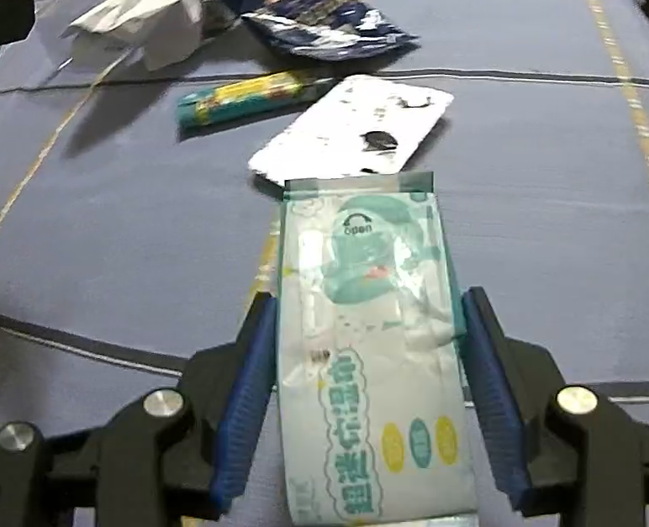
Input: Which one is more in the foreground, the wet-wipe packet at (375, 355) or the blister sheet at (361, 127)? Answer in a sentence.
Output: Between the wet-wipe packet at (375, 355) and the blister sheet at (361, 127), the one more in the foreground is the wet-wipe packet.
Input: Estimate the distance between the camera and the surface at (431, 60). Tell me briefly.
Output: The depth of the surface at (431, 60) is 25.3 cm.
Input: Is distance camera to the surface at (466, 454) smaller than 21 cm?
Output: Yes.
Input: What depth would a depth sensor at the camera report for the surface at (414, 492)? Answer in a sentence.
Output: As far as I can tell, the surface at (414, 492) is 9.8 cm from the camera.
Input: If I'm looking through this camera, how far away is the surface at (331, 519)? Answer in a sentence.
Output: From the lens, the surface at (331, 519) is about 9.8 cm away.
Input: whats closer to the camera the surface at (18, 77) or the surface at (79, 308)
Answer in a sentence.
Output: Weighing the surface at (18, 77) against the surface at (79, 308) for camera distance, the nearer is the surface at (79, 308).
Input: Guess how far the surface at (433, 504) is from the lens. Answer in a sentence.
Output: The camera is separated from the surface at (433, 504) by 9.7 cm.
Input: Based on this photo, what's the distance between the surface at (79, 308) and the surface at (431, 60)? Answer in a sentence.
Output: A straight line from the surface at (79, 308) to the surface at (431, 60) would be 21.0 cm long.
